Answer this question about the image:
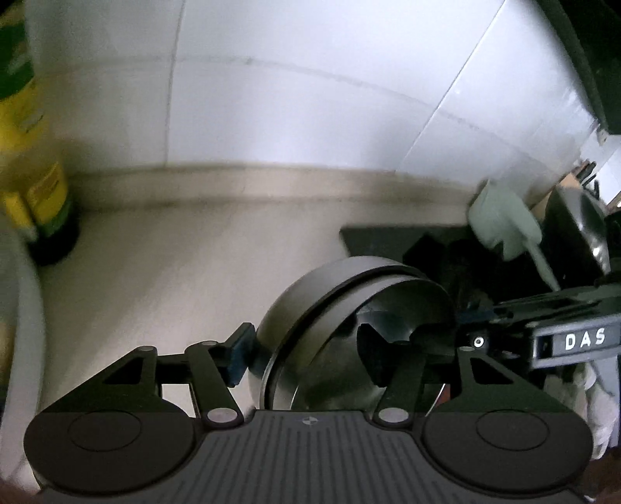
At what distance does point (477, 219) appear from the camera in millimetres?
477

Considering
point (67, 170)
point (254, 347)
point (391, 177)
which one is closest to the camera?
point (254, 347)

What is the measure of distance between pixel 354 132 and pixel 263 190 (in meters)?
0.14

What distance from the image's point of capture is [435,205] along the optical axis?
495mm

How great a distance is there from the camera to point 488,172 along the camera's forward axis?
0.51 meters

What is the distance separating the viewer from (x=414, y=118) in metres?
0.34

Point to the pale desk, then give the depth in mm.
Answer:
(193, 264), 277 mm

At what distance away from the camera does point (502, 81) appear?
0.30 m

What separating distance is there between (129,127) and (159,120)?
3.2cm

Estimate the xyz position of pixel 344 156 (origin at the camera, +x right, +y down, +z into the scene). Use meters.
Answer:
(0.045, -0.137, 0.362)

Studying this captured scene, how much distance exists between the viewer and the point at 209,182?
308 millimetres

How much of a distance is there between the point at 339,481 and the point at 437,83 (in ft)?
1.29

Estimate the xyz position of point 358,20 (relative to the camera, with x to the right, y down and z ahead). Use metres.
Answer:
(0.046, -0.227, 0.202)

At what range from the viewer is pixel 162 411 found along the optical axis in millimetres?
56

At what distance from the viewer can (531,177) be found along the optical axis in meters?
0.60

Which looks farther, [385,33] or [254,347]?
[385,33]

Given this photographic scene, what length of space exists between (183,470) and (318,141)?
1.121 ft

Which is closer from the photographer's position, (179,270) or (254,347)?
(254,347)
